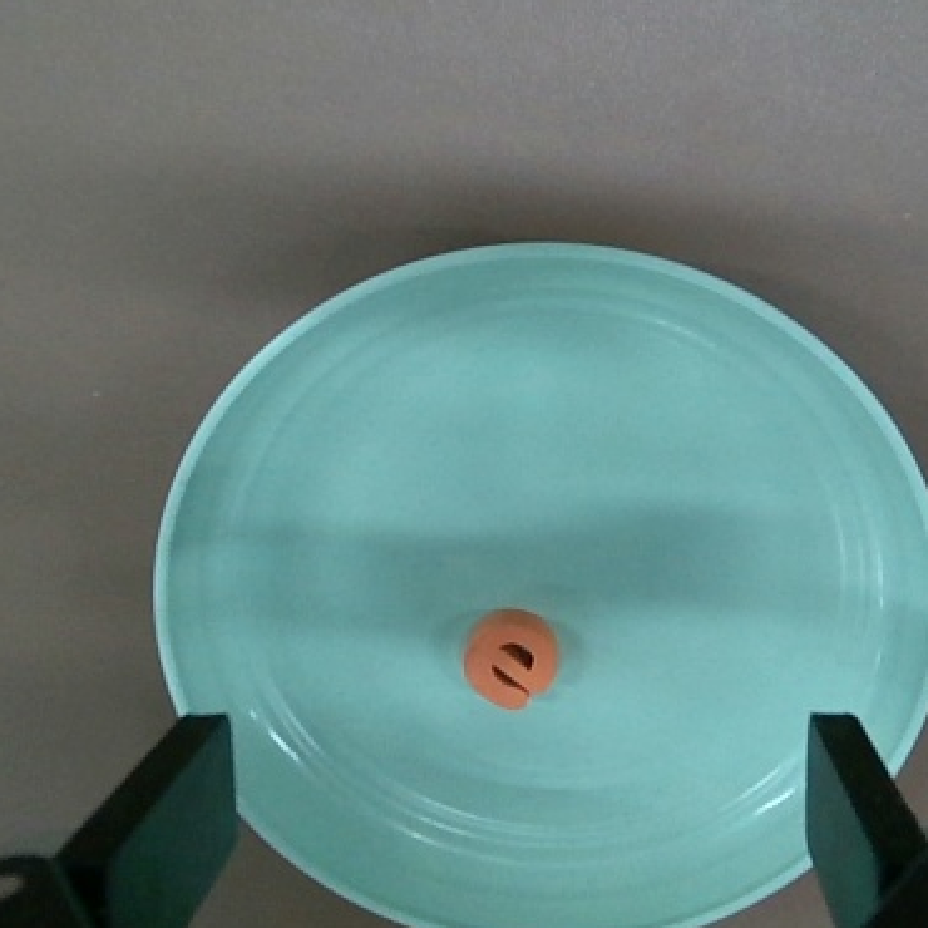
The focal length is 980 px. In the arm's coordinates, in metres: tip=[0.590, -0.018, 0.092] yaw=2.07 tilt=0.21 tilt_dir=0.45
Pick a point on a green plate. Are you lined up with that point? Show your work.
Green plate: pixel (555, 407)
Spot straight below the gripper: (548, 496)
Error right in the picture ≈ 0.002 m
Error up in the picture ≈ 0.024 m
Picture right, in the arm's axes = (cos(yaw), sin(yaw)) = (cos(2.07), sin(2.07)) = (-0.479, 0.878)
Picture up, in the arm's axes = (-sin(yaw), cos(yaw)) = (-0.878, -0.479)
Move = error right × picture right + error up × picture up = 0.002 × (-0.479, 0.878) + 0.024 × (-0.878, -0.479) = (-0.022, -0.010) m
Goal = tip + move = (0.590, -0.018) + (-0.022, -0.010) = (0.568, -0.028) m
Distance to move = √((-0.022)² + (-0.010)²) = 0.024 m
Lined up (within 0.02 m)? 0.024 ≥ 0.02, so no
